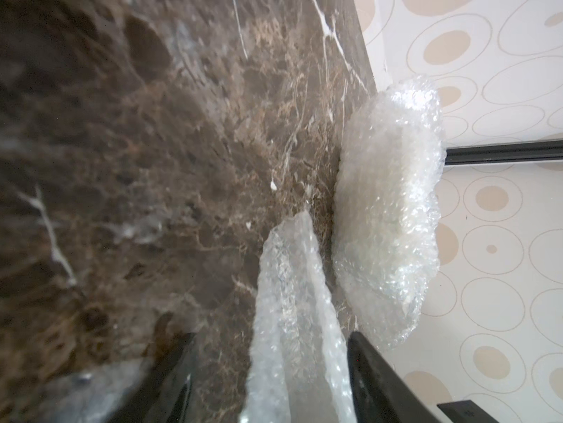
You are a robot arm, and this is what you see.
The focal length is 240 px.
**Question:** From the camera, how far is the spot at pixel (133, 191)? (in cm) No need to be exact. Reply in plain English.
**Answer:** Roughly 7 centimeters from the viewpoint.

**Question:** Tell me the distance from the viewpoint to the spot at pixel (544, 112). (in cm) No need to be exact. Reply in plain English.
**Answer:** Its depth is about 46 centimeters.

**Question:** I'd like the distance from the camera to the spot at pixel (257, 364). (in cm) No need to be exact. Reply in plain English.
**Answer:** 14 centimeters or so.

